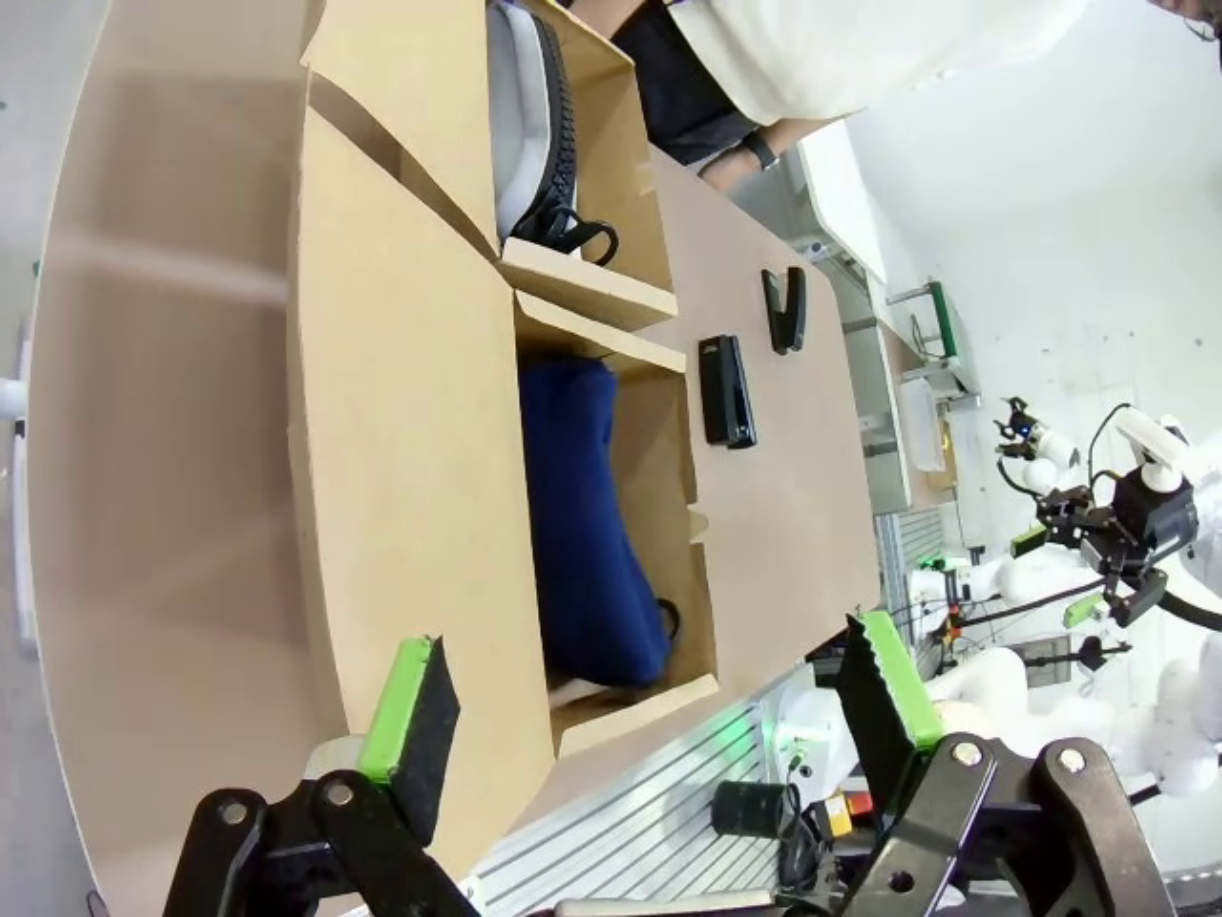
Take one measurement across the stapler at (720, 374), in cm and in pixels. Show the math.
Real span ≈ 12.0 cm
Opposite edges: (714, 336), (733, 447)
Span in the image = √((733 − 714)² + (447 − 336)²) = 113 px
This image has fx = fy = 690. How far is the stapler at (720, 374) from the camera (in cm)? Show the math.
Distance from the camera = focal length × real span ÷ span in the image = 690 × 12.0 ÷ 113 = 73.3 cm
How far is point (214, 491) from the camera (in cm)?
28.9
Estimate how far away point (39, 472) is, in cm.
21.8
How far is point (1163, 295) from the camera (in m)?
2.41
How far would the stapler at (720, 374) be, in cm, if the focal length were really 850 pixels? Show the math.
Distance from the camera = focal length × real span ÷ span in the image = 850 × 12.0 ÷ 113 = 90.3 cm
